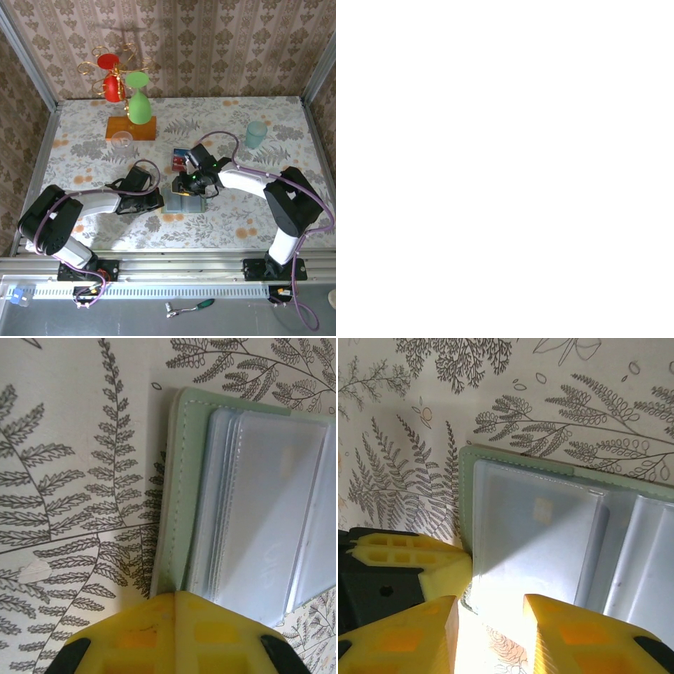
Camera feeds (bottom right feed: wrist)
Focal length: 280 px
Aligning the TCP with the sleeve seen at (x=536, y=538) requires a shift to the right.
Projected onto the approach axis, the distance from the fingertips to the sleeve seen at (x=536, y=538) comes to 4 cm.
